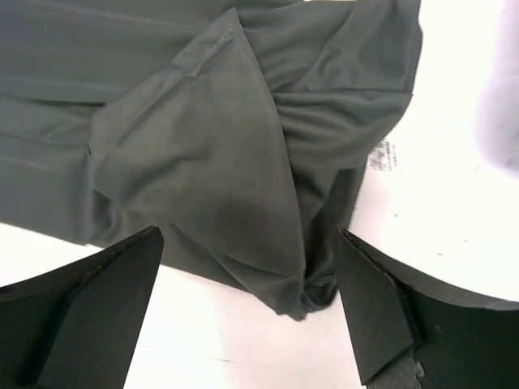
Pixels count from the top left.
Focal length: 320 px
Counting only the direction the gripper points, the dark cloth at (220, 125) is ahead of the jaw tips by 10.5 centimetres.
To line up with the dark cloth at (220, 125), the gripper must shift left.
